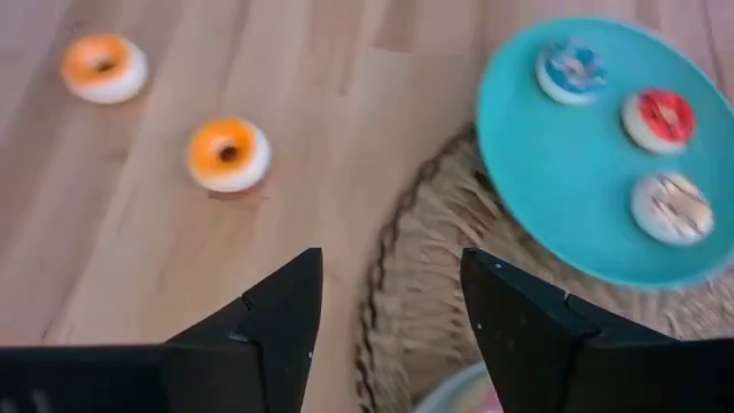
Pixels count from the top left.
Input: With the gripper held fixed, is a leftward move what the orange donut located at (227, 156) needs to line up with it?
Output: no
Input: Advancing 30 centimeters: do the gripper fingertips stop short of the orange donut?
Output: no
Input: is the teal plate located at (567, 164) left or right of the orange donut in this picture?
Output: right
